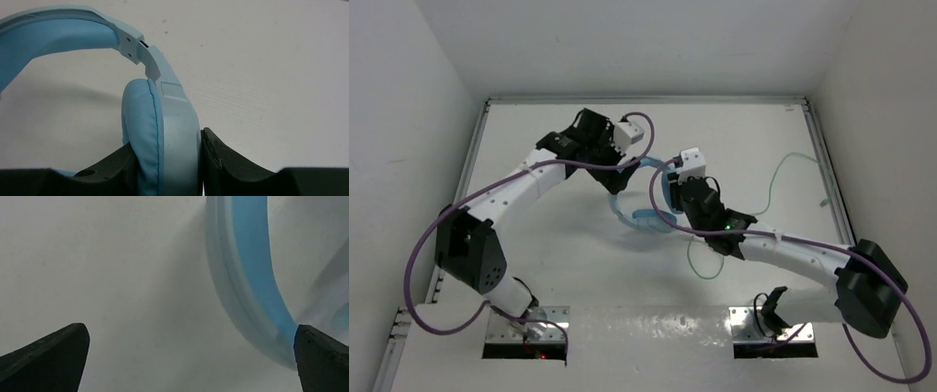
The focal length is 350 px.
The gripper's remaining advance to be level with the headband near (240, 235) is 3.5 cm.
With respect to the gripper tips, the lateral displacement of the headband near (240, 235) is 2.4 cm to the right.
